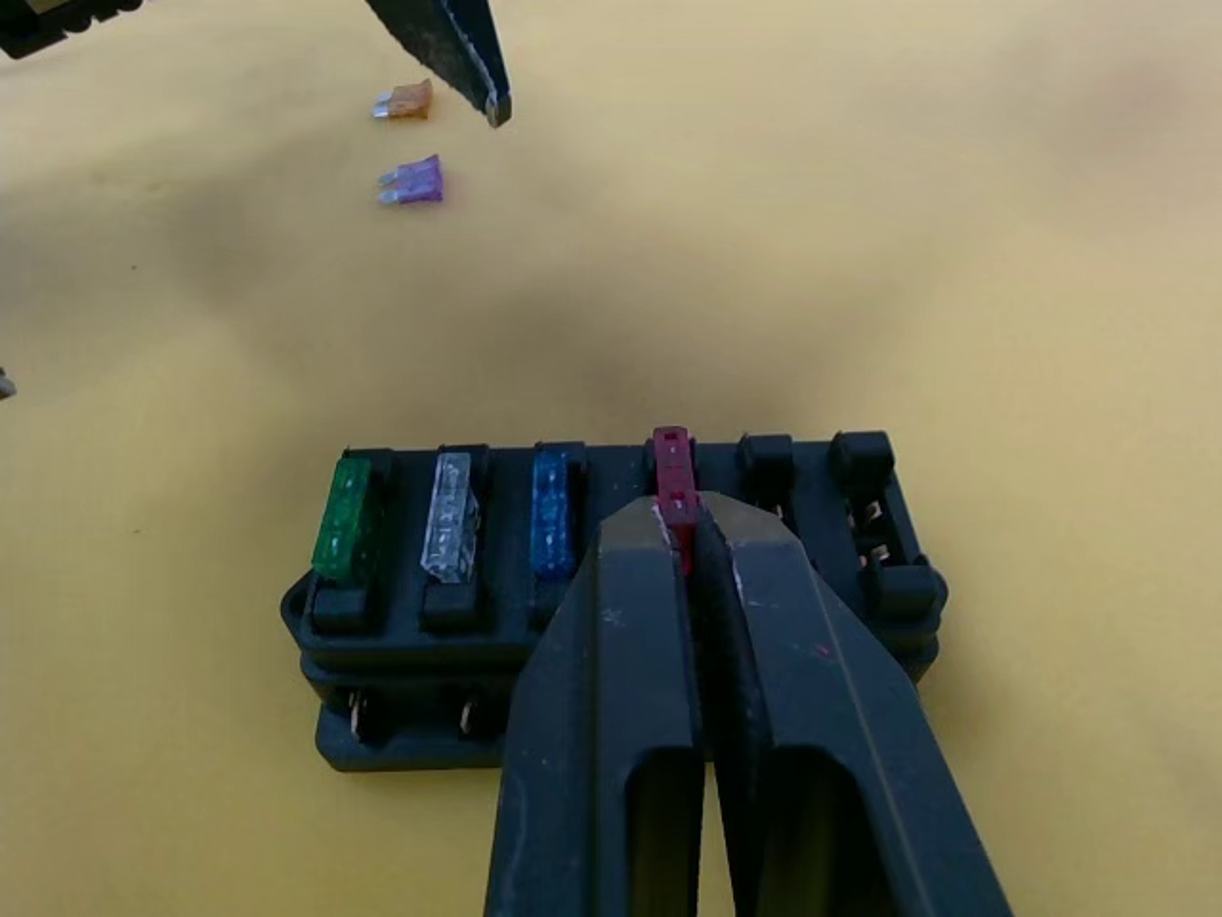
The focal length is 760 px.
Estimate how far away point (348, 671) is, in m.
0.117
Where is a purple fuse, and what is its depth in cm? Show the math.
Position in the image: (413, 182)
Opposite edges: (381, 182), (442, 177)
Apparent size = √((442 - 381)² + (182 - 177)²) = 61 px
Physical size ≈ 1.9 cm
Distance = focal length × physical size / apparent size = 760 × 1.9 / 61 = 23.7 cm
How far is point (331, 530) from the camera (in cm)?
11.7
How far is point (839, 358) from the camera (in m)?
0.184
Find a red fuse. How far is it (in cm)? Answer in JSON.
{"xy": [673, 444], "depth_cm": 11.8}
